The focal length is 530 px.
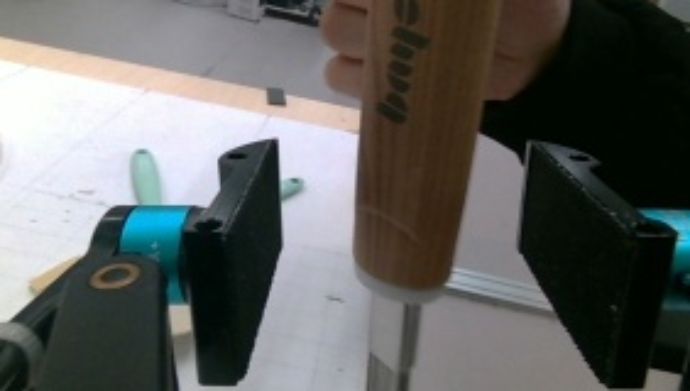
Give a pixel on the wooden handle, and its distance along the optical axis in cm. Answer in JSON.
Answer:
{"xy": [431, 72], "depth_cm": 10.0}

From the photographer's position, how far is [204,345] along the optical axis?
0.081 meters

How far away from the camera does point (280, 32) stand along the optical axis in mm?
2915

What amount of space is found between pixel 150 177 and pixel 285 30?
9.070ft

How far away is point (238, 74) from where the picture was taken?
231.0 centimetres

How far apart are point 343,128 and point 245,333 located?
1.580ft

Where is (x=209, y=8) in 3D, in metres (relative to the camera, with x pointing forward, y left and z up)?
(3.104, 0.812, 1.120)

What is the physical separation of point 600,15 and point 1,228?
0.355m

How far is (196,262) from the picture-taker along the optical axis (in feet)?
0.251

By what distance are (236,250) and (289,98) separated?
1.826ft

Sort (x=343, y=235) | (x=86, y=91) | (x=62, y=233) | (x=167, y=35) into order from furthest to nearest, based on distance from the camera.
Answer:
(x=167, y=35) → (x=86, y=91) → (x=343, y=235) → (x=62, y=233)

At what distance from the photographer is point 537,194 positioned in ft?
0.326

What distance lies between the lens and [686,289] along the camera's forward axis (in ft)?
0.244

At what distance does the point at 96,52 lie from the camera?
224.4 cm

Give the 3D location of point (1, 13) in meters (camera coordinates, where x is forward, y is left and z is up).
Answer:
(2.455, 1.629, 0.864)

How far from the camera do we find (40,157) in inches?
15.78

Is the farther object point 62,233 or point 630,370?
point 62,233

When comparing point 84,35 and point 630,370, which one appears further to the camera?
point 84,35
